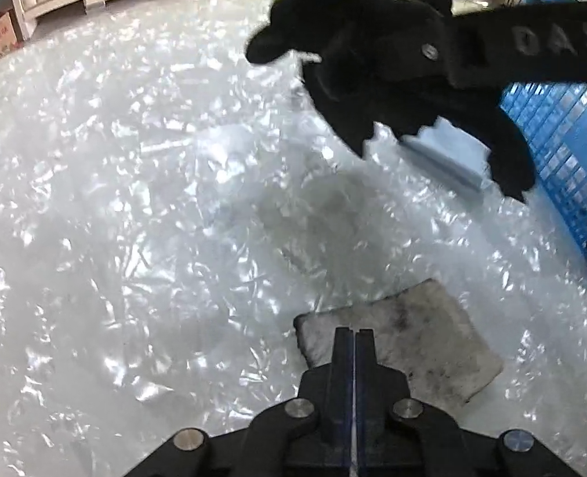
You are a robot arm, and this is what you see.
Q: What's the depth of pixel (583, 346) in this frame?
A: roughly 0.176 metres
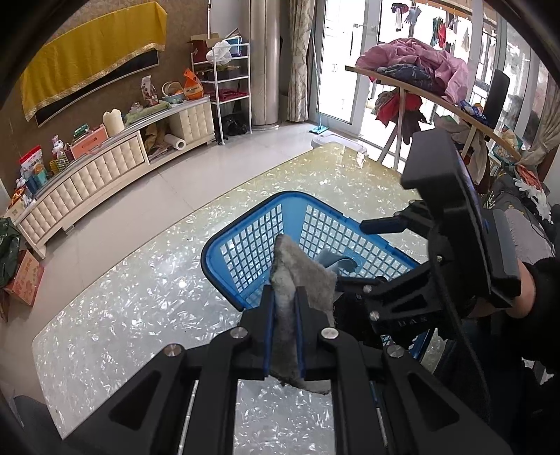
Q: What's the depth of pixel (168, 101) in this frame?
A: roughly 1.146 metres
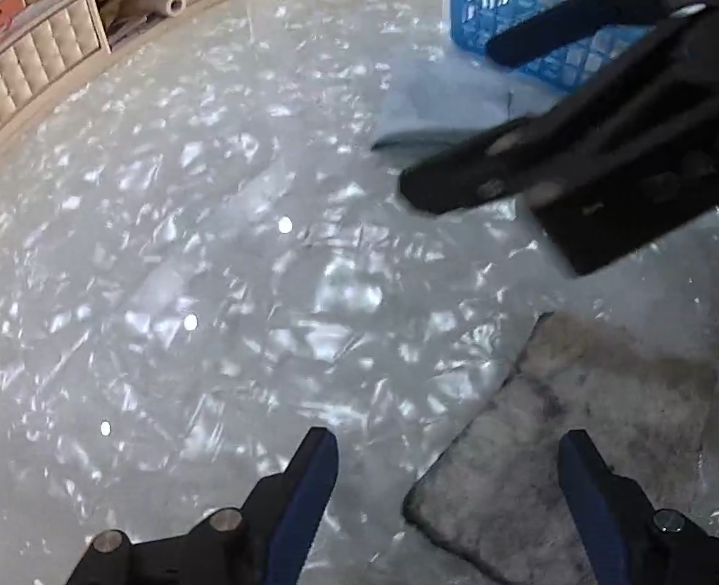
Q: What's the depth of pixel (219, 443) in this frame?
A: roughly 0.128 metres
